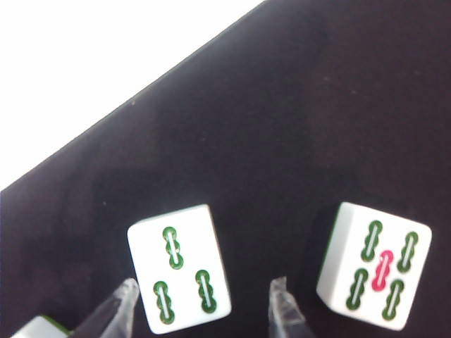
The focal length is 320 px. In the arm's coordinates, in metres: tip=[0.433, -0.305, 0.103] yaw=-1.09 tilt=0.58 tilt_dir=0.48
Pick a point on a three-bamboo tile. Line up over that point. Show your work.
Three-bamboo tile: pixel (179, 267)
Going straight down, the gripper lands at: (207, 272)
Gap right in the image ≈ -0.012 m
Gap up in the image ≈ 0.002 m
Image right, in the arm's axes = (cos(yaw), sin(yaw)) = (cos(-1.09), sin(-1.09)) = (0.462, -0.887)
Image up, in the arm's axes = (-sin(yaw), cos(yaw)) = (0.887, 0.462)
Move = gap right * image right + gap up * image up = -0.012 * (0.462, -0.887) + 0.002 * (0.887, 0.462) = (-0.004, 0.012) m
Goal = tip + move = (0.433, -0.305) + (-0.004, 0.012) = (0.429, -0.293) m
Distance to move = sqrt((-0.004)^2 + 0.012^2) = 0.013 m
Lined up to begin with (within 0.02 m)? 0.013 < 0.02, so yes
